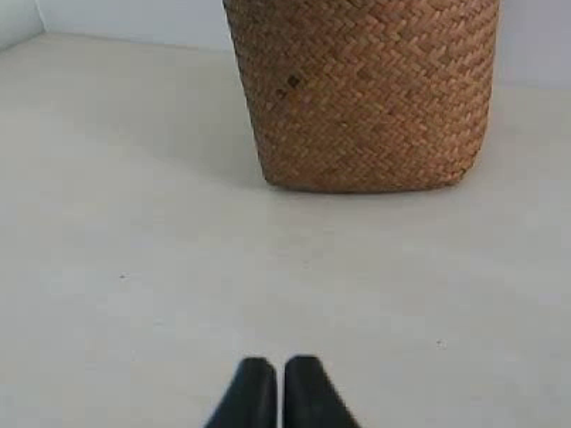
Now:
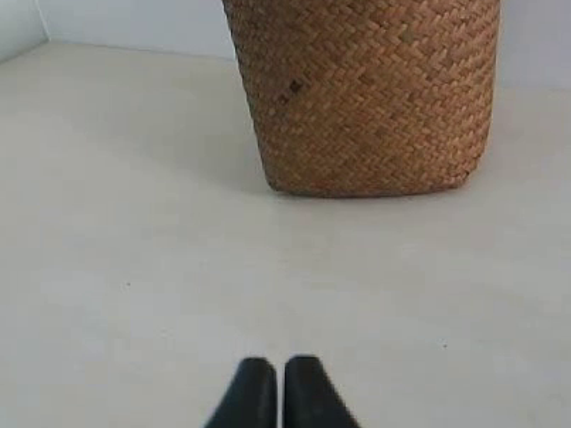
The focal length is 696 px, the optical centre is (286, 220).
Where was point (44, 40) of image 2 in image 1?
[41, 30]
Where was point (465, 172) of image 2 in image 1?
[462, 169]
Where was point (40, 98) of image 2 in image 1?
[36, 89]
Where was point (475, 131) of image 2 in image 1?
[472, 128]
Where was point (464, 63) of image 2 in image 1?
[462, 60]
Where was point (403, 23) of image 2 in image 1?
[402, 19]
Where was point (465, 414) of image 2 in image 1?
[458, 411]
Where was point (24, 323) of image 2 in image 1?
[18, 315]
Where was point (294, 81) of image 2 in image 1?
[292, 75]
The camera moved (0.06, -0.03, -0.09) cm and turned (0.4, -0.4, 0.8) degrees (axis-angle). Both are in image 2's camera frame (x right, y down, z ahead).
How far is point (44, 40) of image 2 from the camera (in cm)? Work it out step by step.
Same point in image 1: (41, 30)
Lens distortion: small
Without the rotation = (41, 30) rotated by (-0.4, 0.4, -0.8) degrees = (44, 39)
Disparity in y = 39 − 40 = -1 px, too small to triangulate
Depth ≈ 113.4 cm
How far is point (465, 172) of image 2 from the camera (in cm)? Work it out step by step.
Same point in image 1: (462, 169)
Lens distortion: small
Without the rotation = (462, 169) rotated by (-0.4, 0.4, -0.8) degrees = (466, 171)
Disparity in x = 466 − 465 = 1 px, too small to triangulate
Depth ≈ 54.6 cm
